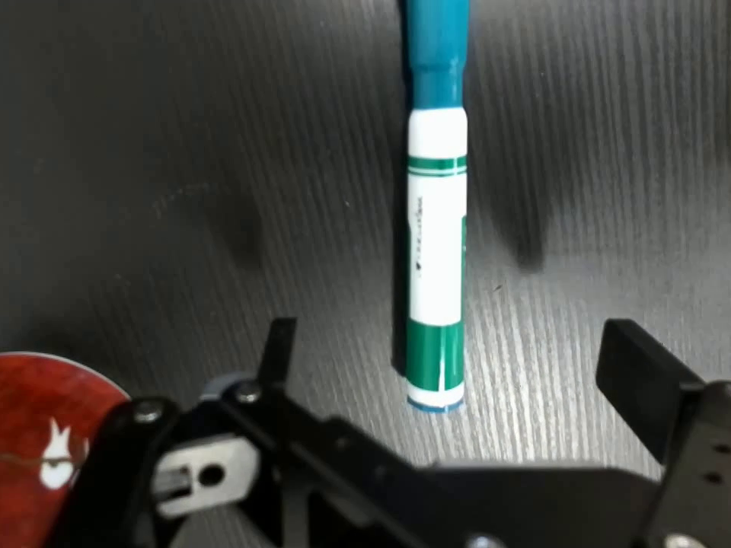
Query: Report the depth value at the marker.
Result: about 17.0 cm
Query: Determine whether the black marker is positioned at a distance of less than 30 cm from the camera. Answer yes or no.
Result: not in view
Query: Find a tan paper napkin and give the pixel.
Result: not in this picture
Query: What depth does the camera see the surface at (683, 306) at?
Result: about 20.2 cm
